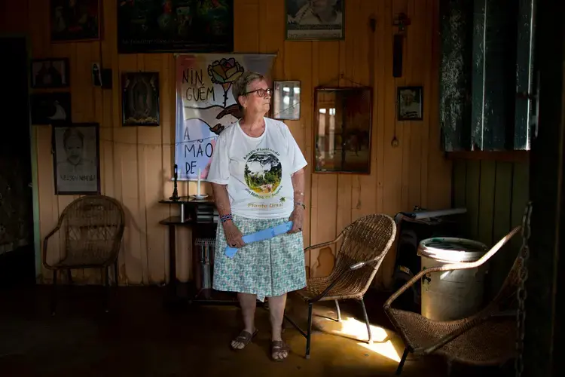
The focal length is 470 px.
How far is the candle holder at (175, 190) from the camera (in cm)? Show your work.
Edge pixels: (177, 164), (172, 200)
Real size ≈ 29.7 cm
Size in the image = √((177 − 172)² + (200 − 164)²) = 36 px
Distance = focal length × real size ÷ size in the image = 470 × 29.7 ÷ 36 = 387.8 cm
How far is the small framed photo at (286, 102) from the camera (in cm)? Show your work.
Edge pixels: (286, 80), (286, 119)
Real size ≈ 33.0 cm
Size in the image = 119 − 80 = 39 px
Distance = focal length × real size ÷ size in the image = 470 × 33.0 ÷ 39 = 397.7 cm
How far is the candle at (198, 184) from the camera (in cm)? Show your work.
Edge pixels: (200, 169), (197, 197)
Real size ≈ 22.8 cm
Size in the image = √((200 − 197)² + (197 − 169)²) = 28 px
Distance = focal length × real size ÷ size in the image = 470 × 22.8 ÷ 28 = 382.7 cm
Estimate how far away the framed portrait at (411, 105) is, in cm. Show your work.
Edge pixels: (410, 86), (410, 120)
Real size ≈ 29.0 cm
Size in the image = 120 − 86 = 34 px
Distance = focal length × real size ÷ size in the image = 470 × 29.0 ÷ 34 = 400.9 cm
